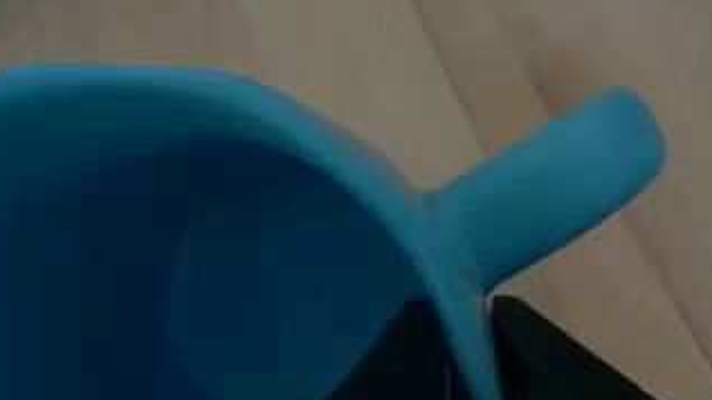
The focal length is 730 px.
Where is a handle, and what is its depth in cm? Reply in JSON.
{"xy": [546, 189], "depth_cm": 9.1}
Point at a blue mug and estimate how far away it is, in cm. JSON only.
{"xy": [113, 266], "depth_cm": 13.5}
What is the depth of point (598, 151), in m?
0.091
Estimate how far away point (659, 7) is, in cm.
33.6
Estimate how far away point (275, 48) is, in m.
0.217
